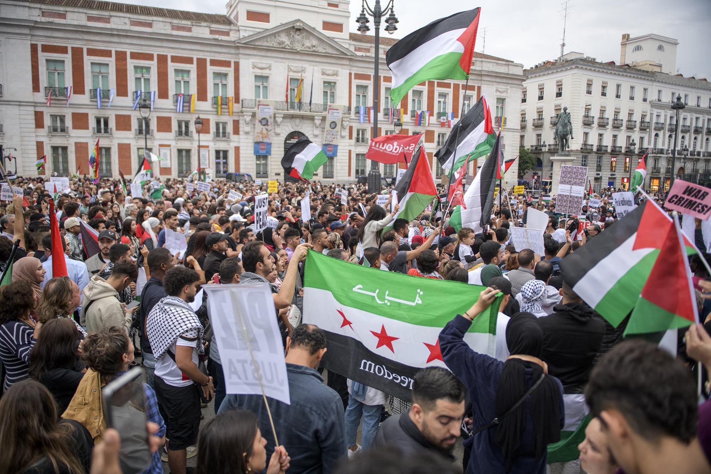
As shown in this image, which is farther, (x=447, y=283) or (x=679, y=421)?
(x=447, y=283)

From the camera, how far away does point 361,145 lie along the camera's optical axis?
43688mm

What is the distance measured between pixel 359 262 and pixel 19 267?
3700 millimetres

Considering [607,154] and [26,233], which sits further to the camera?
[607,154]

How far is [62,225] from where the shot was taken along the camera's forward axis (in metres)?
9.60

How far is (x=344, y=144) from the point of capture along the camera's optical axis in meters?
42.8

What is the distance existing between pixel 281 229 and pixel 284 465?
19.4ft

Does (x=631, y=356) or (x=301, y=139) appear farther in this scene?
(x=301, y=139)

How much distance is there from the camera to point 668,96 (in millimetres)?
56812

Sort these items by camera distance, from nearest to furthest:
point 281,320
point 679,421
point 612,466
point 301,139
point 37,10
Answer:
point 679,421, point 612,466, point 281,320, point 301,139, point 37,10

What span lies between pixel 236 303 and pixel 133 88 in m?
39.8

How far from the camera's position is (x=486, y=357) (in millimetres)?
2715

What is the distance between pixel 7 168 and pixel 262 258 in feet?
118

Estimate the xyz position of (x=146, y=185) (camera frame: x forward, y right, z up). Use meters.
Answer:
(21.80, -9.68, 2.39)

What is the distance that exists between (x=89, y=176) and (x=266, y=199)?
30.5 metres

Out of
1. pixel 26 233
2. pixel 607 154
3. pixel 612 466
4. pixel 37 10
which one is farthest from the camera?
pixel 607 154

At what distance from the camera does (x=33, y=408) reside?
2184 mm

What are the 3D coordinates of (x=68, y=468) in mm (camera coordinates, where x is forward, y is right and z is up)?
(2223, -1356, -1091)

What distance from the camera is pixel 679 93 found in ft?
187

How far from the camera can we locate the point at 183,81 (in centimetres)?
3791

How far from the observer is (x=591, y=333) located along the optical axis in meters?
3.40

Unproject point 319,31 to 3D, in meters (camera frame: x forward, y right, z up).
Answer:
(40.28, -3.06, 17.56)

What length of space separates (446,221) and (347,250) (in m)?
5.08
